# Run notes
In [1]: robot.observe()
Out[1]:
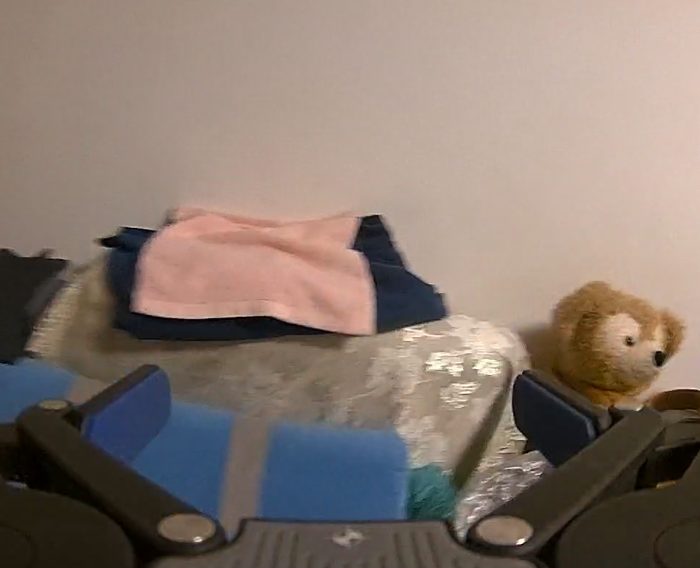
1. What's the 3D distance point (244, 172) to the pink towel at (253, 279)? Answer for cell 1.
24.6 cm
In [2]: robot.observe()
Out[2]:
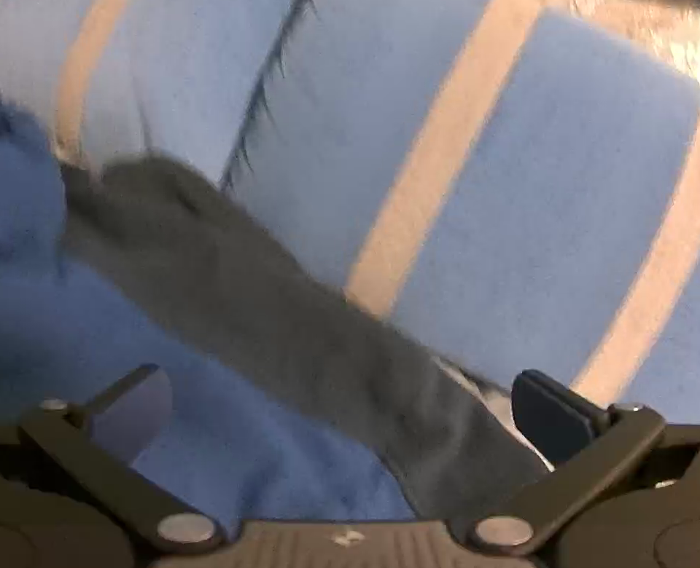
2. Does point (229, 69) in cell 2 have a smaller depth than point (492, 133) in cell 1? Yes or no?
yes
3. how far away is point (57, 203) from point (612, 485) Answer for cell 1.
94.5 cm
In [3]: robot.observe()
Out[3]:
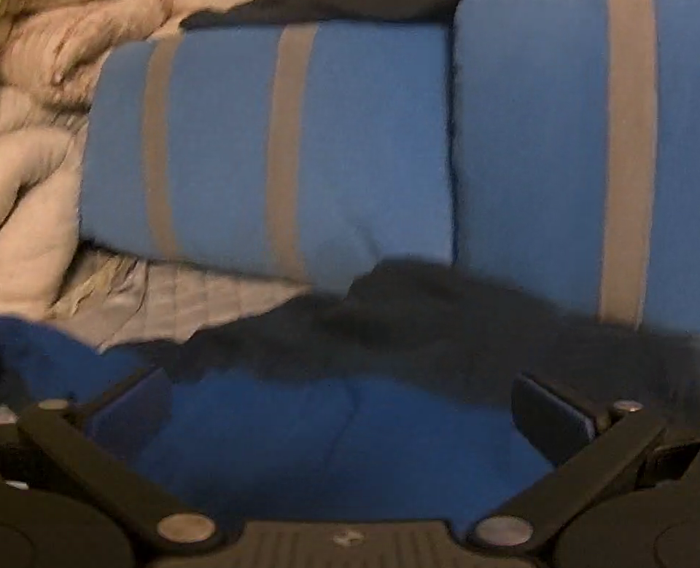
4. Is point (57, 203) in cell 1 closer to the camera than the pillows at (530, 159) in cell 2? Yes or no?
no
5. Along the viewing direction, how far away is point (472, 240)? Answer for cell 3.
55.4 cm
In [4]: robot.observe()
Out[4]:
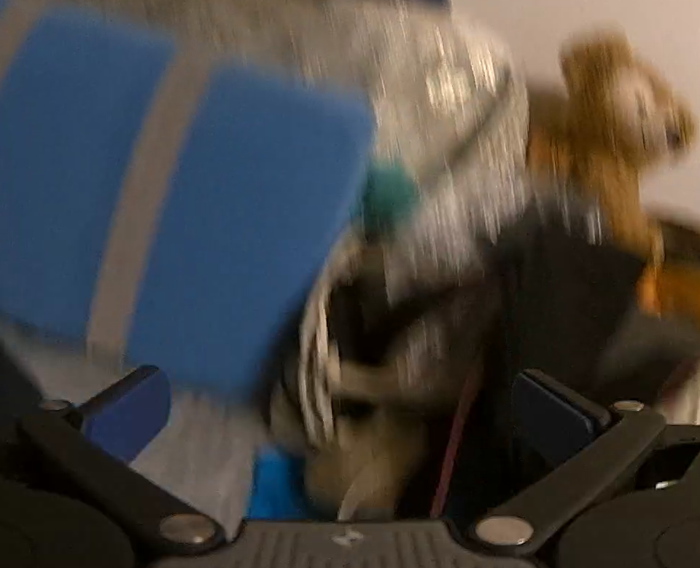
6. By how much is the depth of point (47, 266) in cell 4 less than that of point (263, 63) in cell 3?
14.4 cm
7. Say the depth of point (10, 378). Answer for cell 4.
41.0 cm
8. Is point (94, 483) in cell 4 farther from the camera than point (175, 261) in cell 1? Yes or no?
no
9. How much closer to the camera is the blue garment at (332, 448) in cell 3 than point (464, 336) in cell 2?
7.5 cm
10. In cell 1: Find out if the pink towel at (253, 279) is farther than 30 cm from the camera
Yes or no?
yes
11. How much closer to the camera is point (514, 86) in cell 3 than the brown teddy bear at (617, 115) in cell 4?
15.9 cm
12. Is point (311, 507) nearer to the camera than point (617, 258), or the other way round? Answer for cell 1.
point (311, 507)
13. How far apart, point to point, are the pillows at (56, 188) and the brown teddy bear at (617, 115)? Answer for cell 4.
67.1 cm
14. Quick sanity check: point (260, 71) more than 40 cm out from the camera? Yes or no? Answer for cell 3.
yes
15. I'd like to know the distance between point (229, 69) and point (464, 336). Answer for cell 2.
34.5 cm
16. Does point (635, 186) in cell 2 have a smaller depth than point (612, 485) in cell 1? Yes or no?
no
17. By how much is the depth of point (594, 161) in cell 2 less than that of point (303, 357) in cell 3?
8.2 cm
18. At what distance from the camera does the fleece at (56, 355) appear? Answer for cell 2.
32.8 cm
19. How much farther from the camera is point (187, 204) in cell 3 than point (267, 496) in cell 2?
38.5 cm
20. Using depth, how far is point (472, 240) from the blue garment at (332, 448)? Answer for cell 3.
26.6 cm
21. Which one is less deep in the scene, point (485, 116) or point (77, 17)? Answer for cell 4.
point (77, 17)
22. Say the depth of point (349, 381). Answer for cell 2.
39.4 cm
